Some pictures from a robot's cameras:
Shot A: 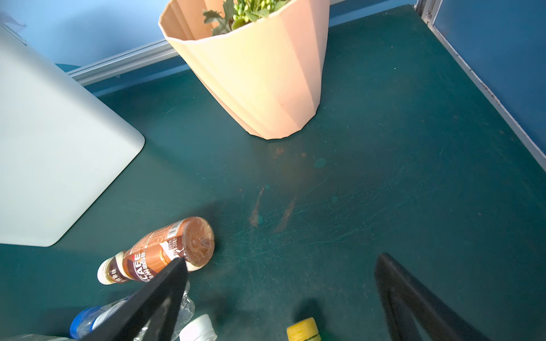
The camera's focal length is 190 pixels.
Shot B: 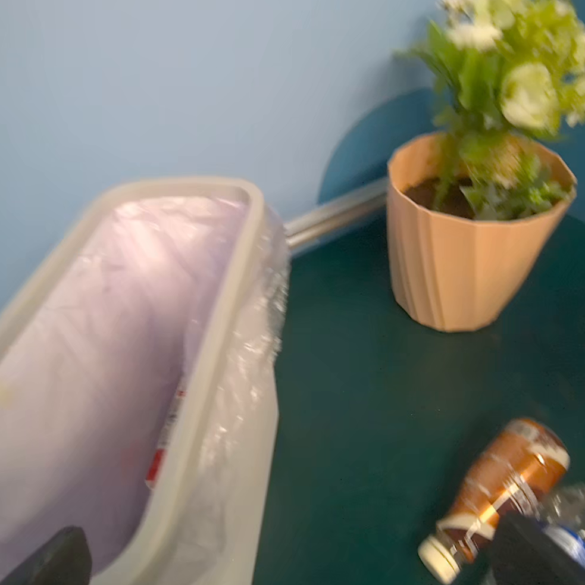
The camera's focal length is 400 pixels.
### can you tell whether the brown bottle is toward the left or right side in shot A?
left

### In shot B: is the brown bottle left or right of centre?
right

